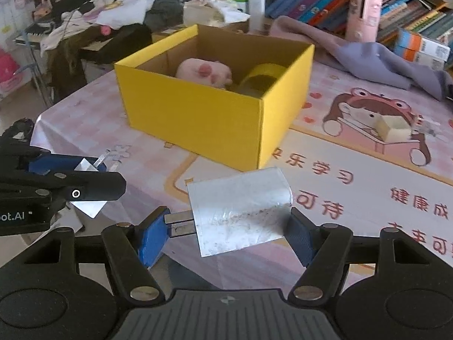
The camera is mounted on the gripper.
the pink plush toy is the destination; in depth from the camera, the larger white power adapter goes farther
The way the larger white power adapter must go, vertically in the frame, to land at the pink plush toy is up.
toward the yellow tape roll, the camera-relative depth direction for the larger white power adapter: farther
direction to move the yellow tape roll to reach the small cream box @ (394, 127), left or right: right
Pushing the small cream box @ (394, 127) to the larger white power adapter moves it, in depth from the camera, closer
In image terms, the vertical direction the larger white power adapter must move to reach the small cream box @ (394, 127) is up.
The side of the image the small cream box @ (394, 127) must move toward to reach the yellow cardboard box @ (205, 118) is the left.
